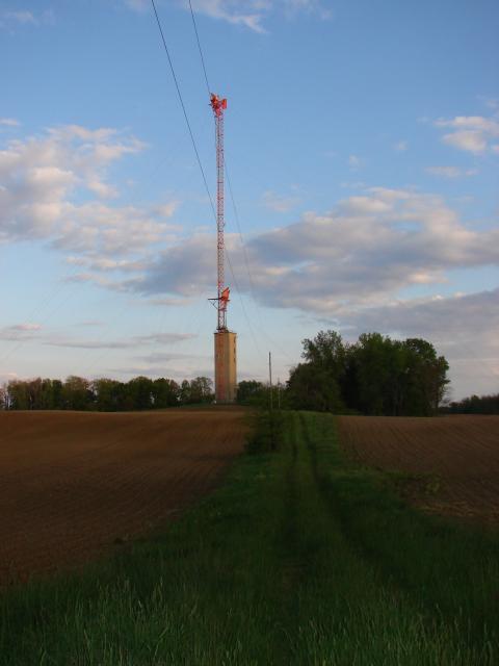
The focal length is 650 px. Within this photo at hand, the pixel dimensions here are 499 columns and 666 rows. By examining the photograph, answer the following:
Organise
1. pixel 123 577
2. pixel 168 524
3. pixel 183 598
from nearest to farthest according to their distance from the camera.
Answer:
pixel 183 598
pixel 123 577
pixel 168 524

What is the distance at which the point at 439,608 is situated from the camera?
257 inches

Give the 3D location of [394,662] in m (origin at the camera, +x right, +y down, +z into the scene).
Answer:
(0.98, 2.23, 4.41)

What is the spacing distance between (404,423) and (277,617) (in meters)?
59.7

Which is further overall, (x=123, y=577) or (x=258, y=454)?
(x=258, y=454)

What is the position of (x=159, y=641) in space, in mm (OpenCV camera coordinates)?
(-650, 2227, 4699)

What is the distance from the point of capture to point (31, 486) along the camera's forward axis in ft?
93.0

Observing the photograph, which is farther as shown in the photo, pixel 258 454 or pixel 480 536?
pixel 258 454

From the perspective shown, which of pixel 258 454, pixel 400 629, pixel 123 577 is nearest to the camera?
pixel 400 629

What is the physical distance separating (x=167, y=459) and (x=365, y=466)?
14633 mm

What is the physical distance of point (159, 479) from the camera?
29.5 m

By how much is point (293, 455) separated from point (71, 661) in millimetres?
32170

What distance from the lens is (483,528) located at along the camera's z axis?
12.7 metres

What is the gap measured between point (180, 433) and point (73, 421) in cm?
1837

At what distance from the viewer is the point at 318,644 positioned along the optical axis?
4.89 metres

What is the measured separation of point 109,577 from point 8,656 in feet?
9.47

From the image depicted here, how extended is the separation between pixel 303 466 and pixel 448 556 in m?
20.4

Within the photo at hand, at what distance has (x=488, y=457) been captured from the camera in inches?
1358

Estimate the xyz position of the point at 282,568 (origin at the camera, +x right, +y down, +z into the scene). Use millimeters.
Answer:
(470, 3377, 9328)

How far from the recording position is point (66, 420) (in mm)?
72500

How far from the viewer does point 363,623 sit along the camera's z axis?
17.2 feet

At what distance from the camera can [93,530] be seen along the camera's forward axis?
55.7 ft
